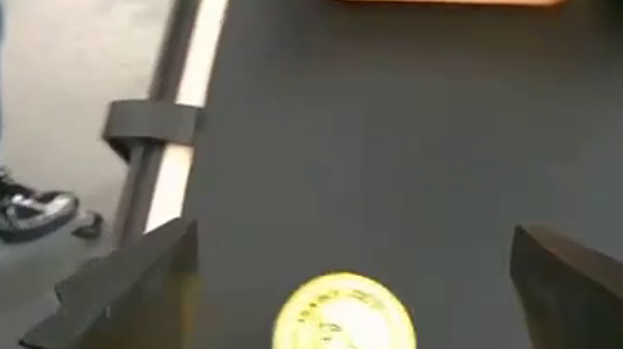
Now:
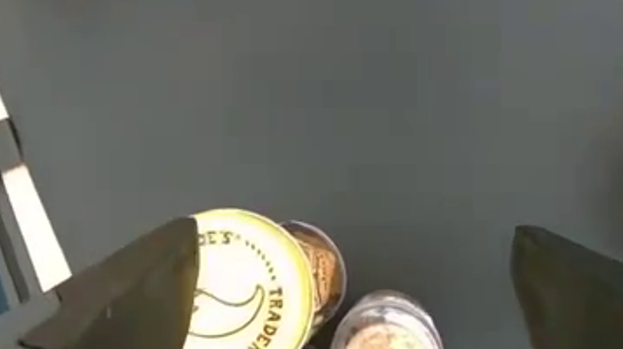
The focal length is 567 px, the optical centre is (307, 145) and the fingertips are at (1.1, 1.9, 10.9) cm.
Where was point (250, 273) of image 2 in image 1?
[380, 339]
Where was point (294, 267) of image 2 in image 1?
out of view
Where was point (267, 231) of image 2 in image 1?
[400, 315]
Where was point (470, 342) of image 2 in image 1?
out of view
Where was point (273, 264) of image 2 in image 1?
[396, 342]
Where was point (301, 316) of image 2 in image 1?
out of view
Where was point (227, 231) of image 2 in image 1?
[378, 299]
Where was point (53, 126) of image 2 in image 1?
[227, 136]
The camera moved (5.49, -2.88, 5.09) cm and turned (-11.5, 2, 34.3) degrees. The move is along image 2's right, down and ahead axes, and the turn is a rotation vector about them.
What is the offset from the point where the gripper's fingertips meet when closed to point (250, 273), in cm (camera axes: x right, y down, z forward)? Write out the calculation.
Match in image 1: (380, 339)
Lens distortion: small
With the camera's turn undone = (380, 339) rotated by (11.5, -2, -34.3) degrees = (419, 159)
Disparity in x = 419 - 250 = 169 px
Pixels from centre = 419 - 307 = 112 px
Depth = (focal length · move right - pixels from centre · move ahead) / disparity = (567 · 5.49 - 112 · 5.09) / 169 = (3112.83 - 570.08) / 169 = 2542.75 / 169 = 15.0 cm
Right of the camera = (x - centre x) · depth / focal length = (250 - 307) · 15.0 / 567 = -1.5 cm
Down from the camera = (y - centre y) · depth / focal length = (273 - 145) · 15.0 / 567 = 3.4 cm
Offset = (right, down, depth) - fingertips = (-1.5, 3.4, 15.0) - (1.1, 1.9, 10.9) = (-2.6, 1.5, 4.1) cm
Between the fingers? no
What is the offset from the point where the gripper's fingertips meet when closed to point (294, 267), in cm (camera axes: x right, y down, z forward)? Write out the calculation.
Match in image 1: out of view, so can't triangulate
Depth by eye ≈ 15.0 cm
Right of the camera = (x - centre x) · depth / focal length = (294 - 307) · 15.0 / 567 = -0.3 cm
Down from the camera = (y - centre y) · depth / focal length = (267 - 145) · 15.0 / 567 = 3.2 cm
Offset = (right, down, depth) - fingertips = (-0.3, 3.2, 15.0) - (1.1, 1.9, 10.9) = (-1.4, 1.3, 4.1) cm
Between the fingers? no
